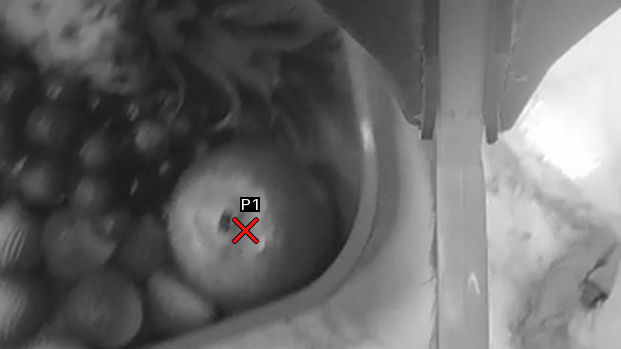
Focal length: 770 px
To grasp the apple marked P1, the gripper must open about 76 millimetres.
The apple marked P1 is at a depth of 344 millimetres.
